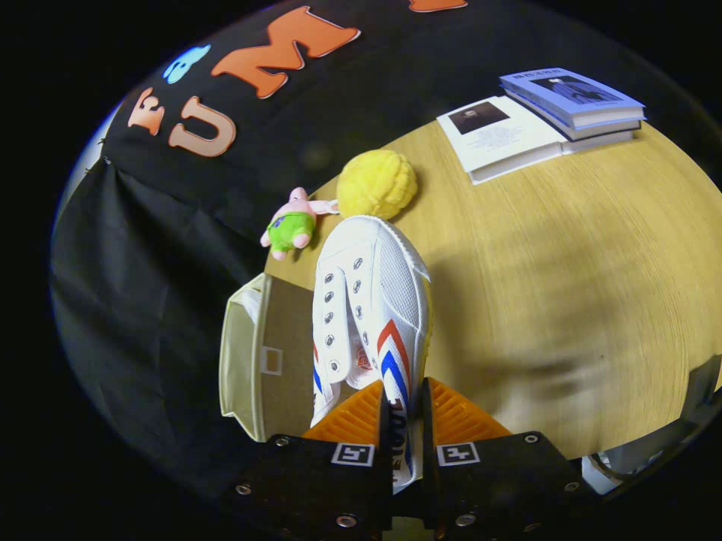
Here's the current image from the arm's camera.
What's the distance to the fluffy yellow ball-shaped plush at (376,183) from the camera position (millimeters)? 389 mm
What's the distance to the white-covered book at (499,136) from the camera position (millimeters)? 322 mm
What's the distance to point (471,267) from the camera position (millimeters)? 312 mm
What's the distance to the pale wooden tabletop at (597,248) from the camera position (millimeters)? 189 mm
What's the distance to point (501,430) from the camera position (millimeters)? 69 mm
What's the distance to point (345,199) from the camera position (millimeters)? 428 mm
